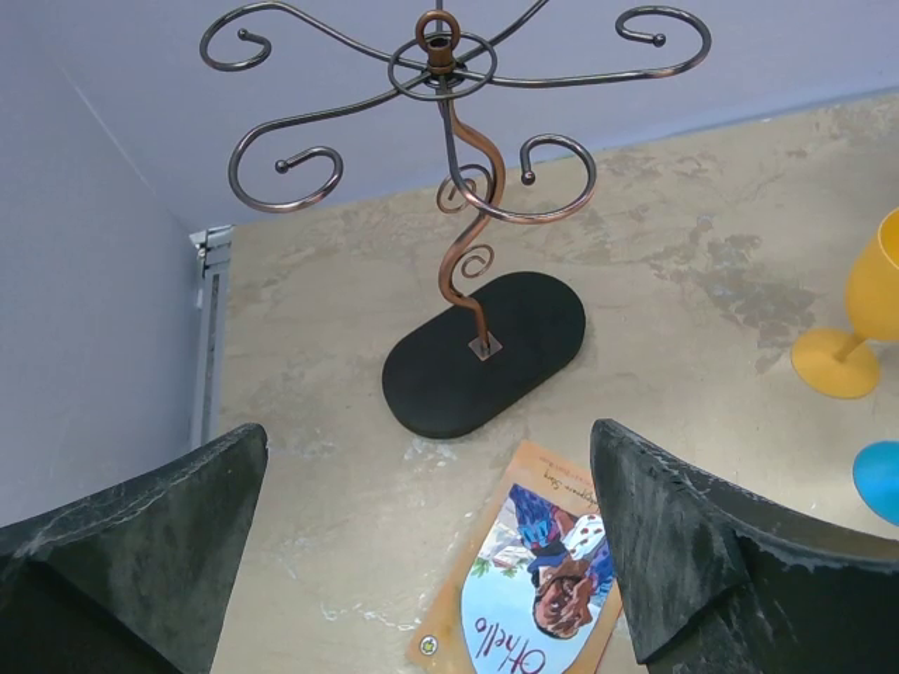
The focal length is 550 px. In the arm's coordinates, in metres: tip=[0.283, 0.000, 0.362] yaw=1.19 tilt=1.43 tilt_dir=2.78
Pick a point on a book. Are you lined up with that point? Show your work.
Book: pixel (528, 600)
Going straight down, the gripper lands at: (495, 614)
Error right in the image ≈ 0.027 m
Error up in the image ≈ 0.010 m
Image right, in the arm's axes = (cos(yaw), sin(yaw)) = (cos(1.19), sin(1.19)) = (0.372, 0.928)
Image up, in the arm's axes = (-sin(yaw), cos(yaw)) = (-0.928, 0.372)
Move = error right × image right + error up × image up = 0.027 × (0.372, 0.928) + 0.010 × (-0.928, 0.372) = (0.001, 0.029) m
Target = tip + move = (0.283, 0.000) + (0.001, 0.029) = (0.284, 0.029) m
Distance to move = √(0.001² + 0.029²) = 0.029 m
Lined up (within 0.02 m)? 0.029 ≥ 0.02, so no
